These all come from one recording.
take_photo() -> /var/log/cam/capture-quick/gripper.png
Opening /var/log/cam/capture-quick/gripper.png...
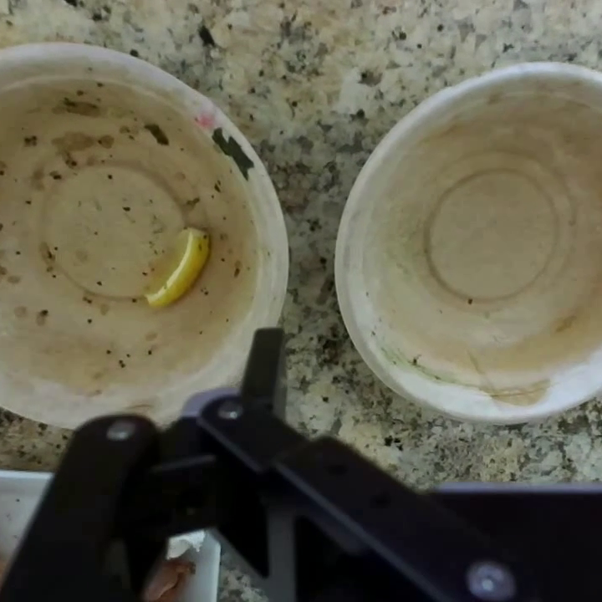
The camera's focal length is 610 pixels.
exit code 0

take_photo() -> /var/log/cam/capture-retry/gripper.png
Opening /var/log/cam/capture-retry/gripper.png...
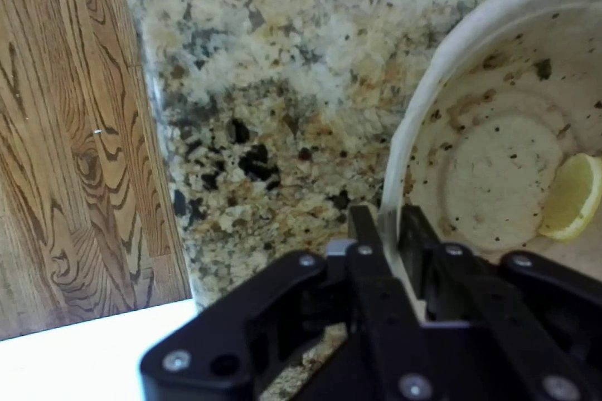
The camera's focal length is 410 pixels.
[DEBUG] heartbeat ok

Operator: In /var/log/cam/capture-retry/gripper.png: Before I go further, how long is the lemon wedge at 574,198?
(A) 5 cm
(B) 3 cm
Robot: A
